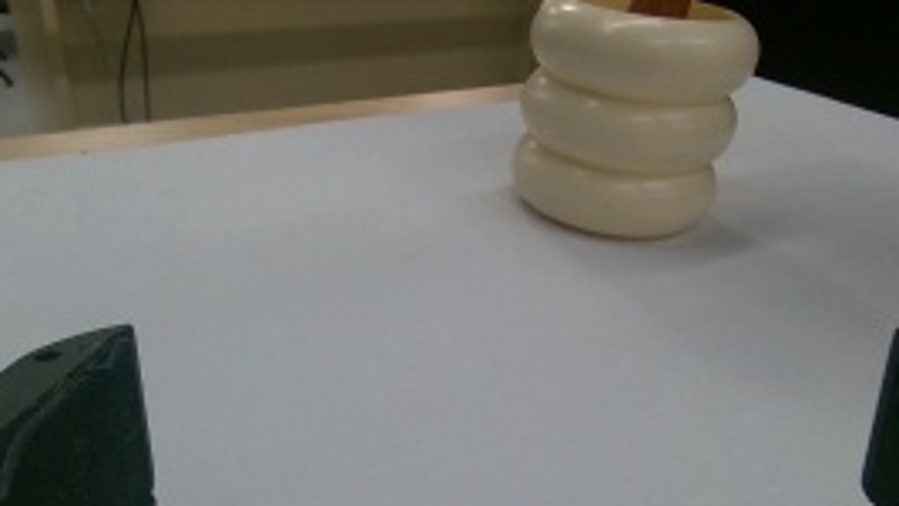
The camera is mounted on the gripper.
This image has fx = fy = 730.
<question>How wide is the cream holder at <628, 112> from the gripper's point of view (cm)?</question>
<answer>9.9 cm</answer>
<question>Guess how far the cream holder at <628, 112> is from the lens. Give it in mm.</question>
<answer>320 mm</answer>
